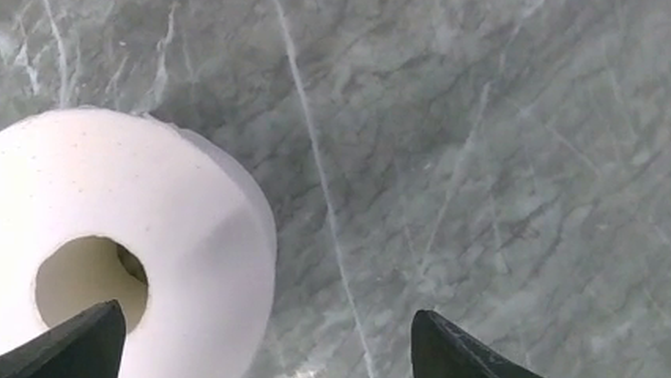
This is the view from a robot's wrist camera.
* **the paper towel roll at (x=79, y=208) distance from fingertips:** 7.2cm.
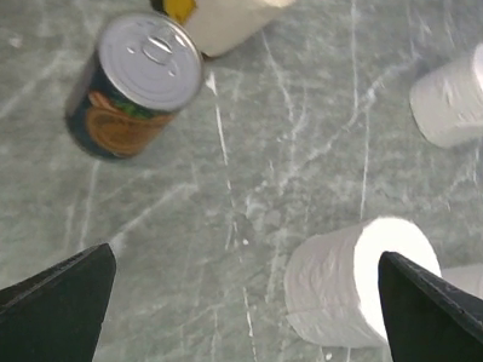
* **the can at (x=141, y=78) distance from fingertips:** 20.3cm.
